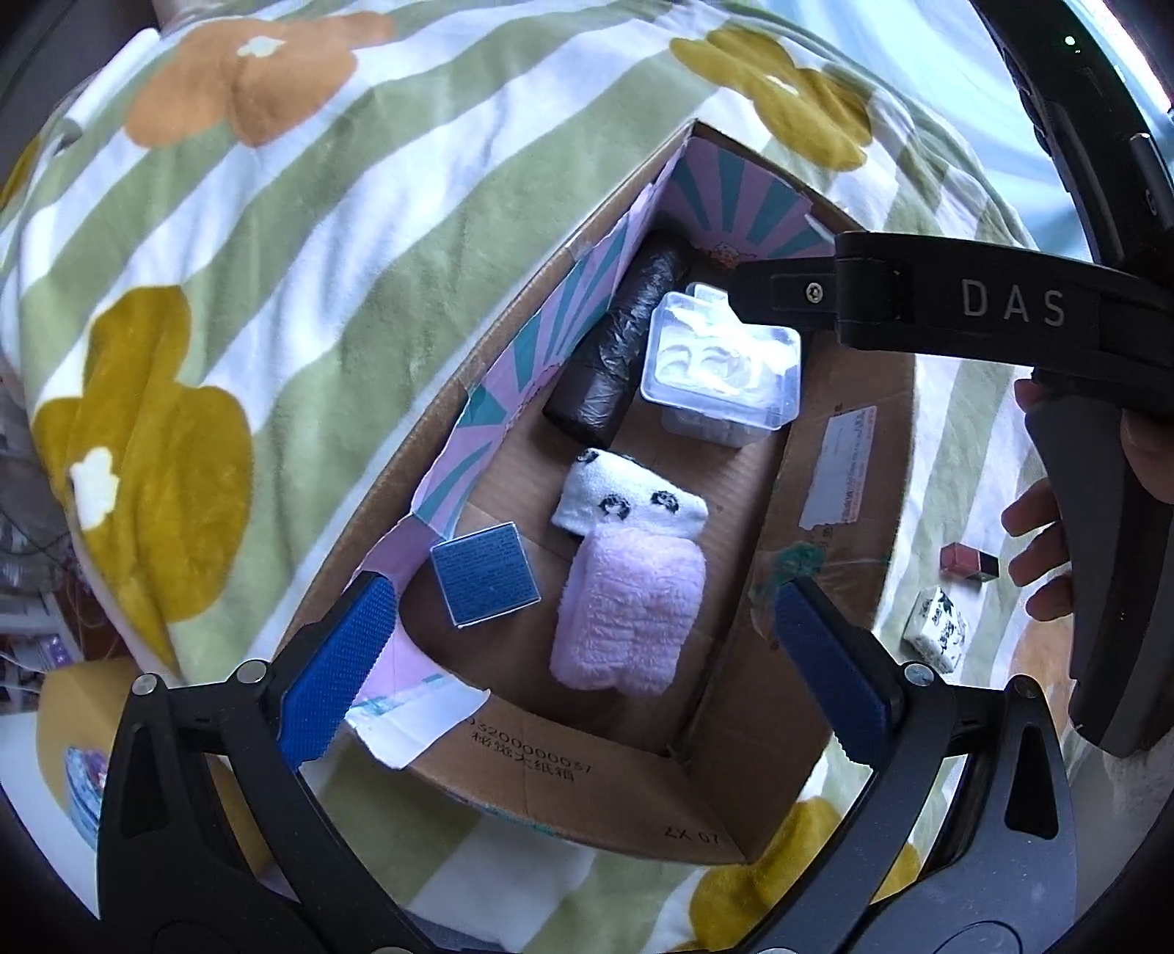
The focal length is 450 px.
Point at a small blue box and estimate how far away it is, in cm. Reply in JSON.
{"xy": [483, 571], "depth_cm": 18.3}
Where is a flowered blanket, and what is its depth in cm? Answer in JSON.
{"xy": [263, 236], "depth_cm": 24.7}
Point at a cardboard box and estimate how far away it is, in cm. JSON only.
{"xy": [695, 773], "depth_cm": 18.4}
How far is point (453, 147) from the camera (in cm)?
28.1
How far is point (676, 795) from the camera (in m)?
0.160
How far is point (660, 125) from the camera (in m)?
0.326
